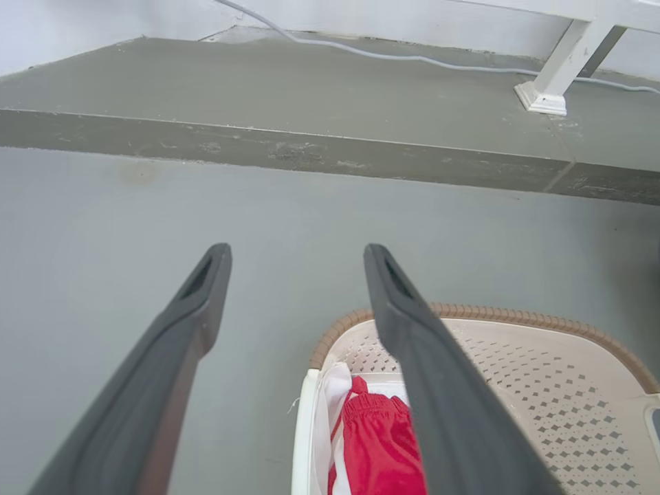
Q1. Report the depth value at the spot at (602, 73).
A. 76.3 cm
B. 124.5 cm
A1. A

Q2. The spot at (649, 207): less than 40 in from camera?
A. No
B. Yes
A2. B

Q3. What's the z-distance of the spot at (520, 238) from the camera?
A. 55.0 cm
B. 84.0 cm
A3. A

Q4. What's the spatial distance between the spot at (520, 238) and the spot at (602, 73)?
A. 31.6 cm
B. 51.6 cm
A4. B

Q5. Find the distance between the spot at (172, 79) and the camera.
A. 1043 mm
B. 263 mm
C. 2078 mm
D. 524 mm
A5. D

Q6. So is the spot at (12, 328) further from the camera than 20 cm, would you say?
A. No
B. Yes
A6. B

